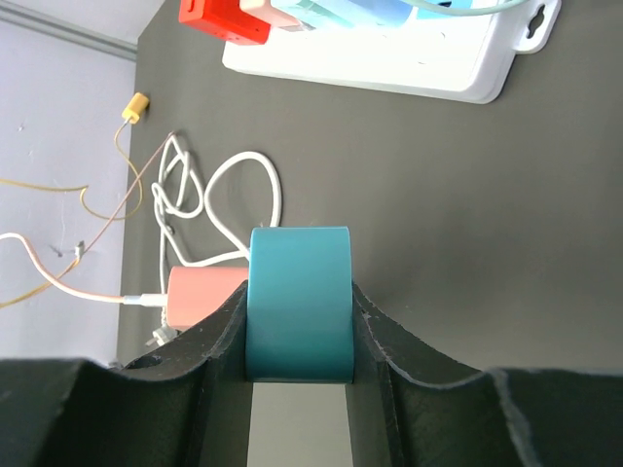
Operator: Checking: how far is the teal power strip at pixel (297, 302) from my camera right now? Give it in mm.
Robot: I'd estimate 110 millimeters.
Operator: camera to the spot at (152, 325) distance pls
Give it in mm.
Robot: Close to 643 millimeters.
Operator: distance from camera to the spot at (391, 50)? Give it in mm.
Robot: I'd estimate 216 millimeters.
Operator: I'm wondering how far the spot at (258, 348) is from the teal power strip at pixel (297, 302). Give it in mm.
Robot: It's about 17 millimeters.
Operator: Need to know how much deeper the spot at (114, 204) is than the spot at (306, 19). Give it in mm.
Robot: The gap is 634 millimeters.
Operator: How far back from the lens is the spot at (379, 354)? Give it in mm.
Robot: Somewhere near 83 millimeters.
